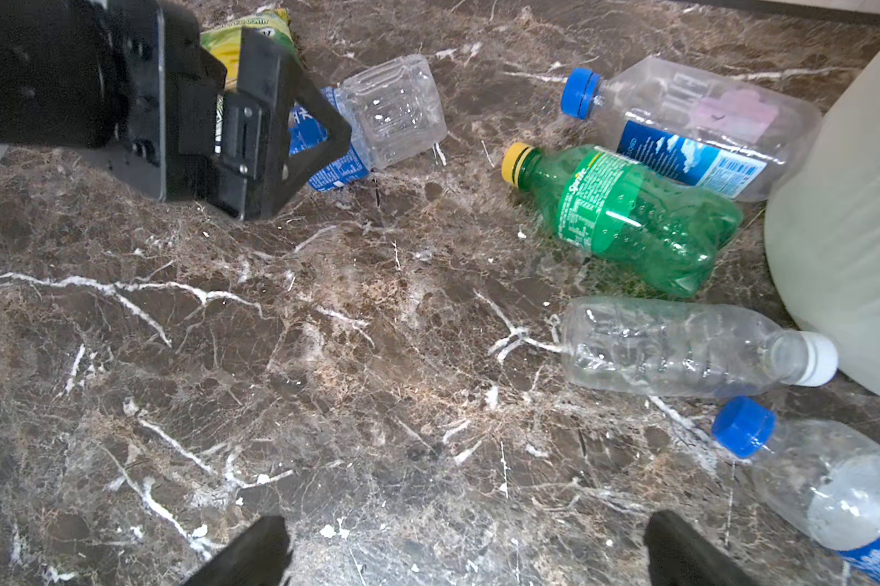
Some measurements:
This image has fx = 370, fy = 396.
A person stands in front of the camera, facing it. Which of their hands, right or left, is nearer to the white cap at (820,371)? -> left
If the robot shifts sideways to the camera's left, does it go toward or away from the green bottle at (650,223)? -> away from
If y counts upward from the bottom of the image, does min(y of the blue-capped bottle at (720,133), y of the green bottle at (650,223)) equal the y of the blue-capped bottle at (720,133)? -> no
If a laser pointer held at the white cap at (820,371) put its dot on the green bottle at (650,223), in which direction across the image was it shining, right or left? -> left
